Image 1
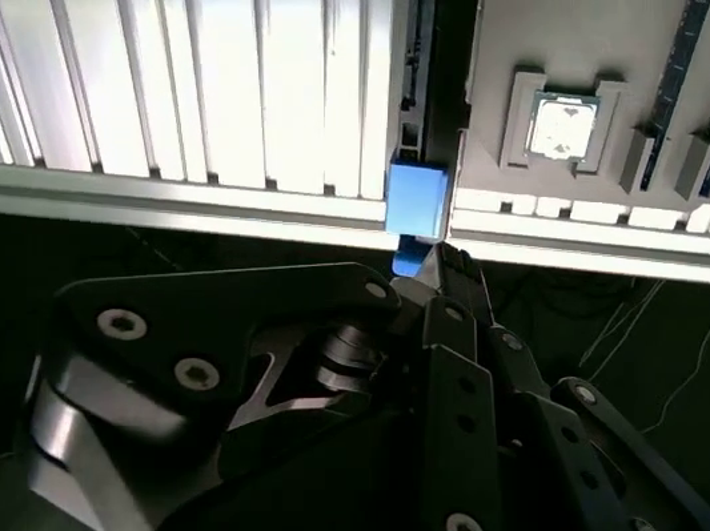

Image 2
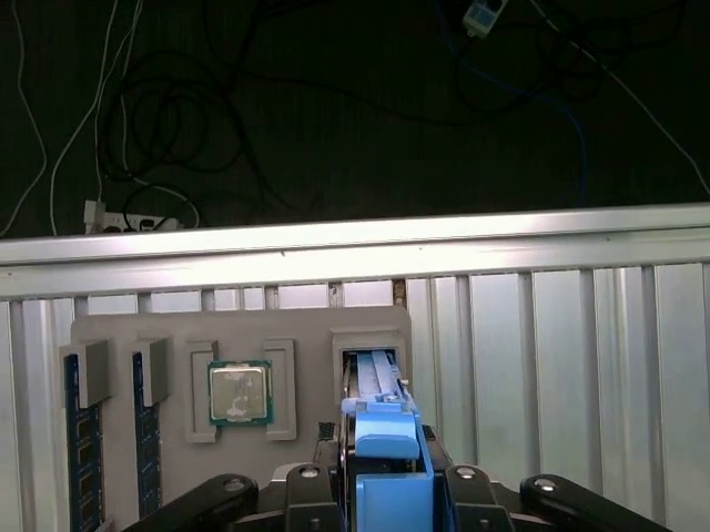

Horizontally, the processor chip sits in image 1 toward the right.
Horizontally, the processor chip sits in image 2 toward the left.
